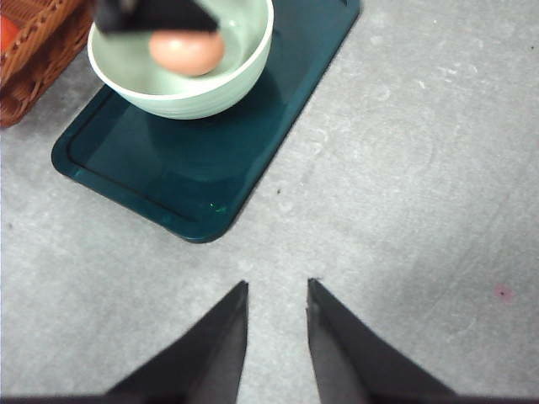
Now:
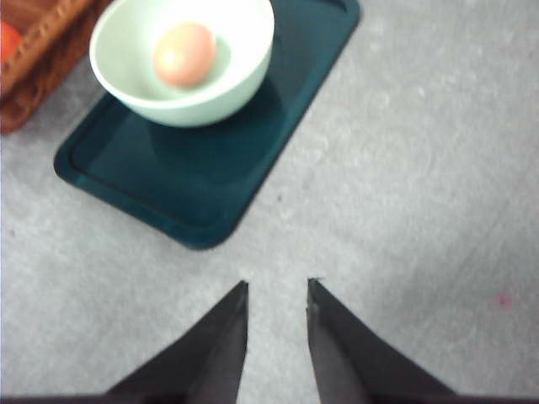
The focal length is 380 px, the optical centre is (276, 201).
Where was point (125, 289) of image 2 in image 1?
[124, 281]
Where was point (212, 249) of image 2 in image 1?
[211, 242]
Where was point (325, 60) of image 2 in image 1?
[325, 52]
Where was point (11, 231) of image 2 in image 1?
[9, 224]
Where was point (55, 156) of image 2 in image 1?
[52, 149]
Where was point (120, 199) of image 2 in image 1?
[119, 191]
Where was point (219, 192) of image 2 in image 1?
[218, 185]
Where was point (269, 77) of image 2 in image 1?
[268, 70]
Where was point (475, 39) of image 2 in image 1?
[475, 32]
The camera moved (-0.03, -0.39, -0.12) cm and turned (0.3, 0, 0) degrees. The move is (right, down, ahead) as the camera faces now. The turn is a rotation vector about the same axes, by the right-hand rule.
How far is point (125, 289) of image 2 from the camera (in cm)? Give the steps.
Same point in image 1: (124, 281)
Lens distortion: small
Corrected for the turn = (124, 281) rotated by (-0.3, 0, 0) degrees = (124, 283)
Parallax in y = 283 − 289 = -6 px, too small to triangulate
Depth ≈ 26.4 cm
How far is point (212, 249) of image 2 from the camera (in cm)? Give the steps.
Same point in image 1: (211, 242)
Lens distortion: small
Corrected for the turn = (211, 242) rotated by (-0.3, 0, 0) degrees = (211, 244)
Parallax in y = 244 − 249 = -5 px, too small to triangulate
Depth ≈ 27.0 cm
